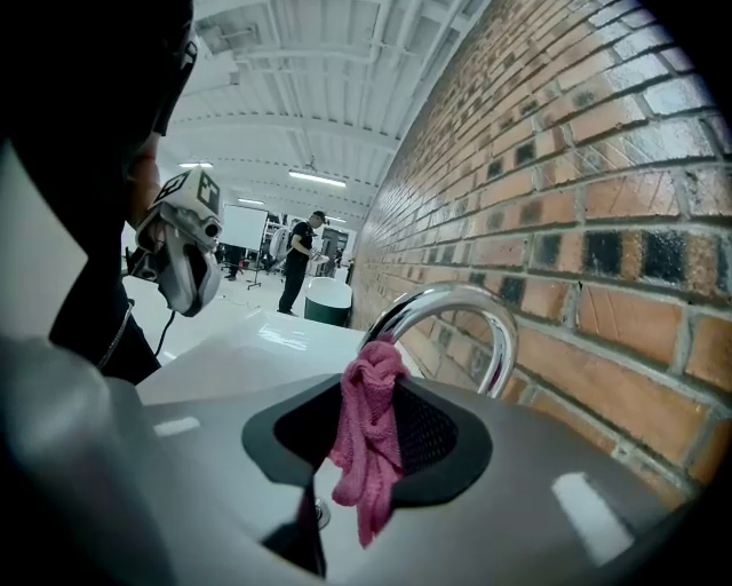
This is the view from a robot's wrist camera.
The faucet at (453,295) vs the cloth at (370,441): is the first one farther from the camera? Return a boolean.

True

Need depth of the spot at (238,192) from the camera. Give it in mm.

3877 millimeters

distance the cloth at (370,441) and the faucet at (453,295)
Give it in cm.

10.9 centimeters

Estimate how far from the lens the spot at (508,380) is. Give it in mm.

124 millimeters

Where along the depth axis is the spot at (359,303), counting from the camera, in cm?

172.8 centimeters

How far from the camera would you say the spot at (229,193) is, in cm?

388.8 centimeters

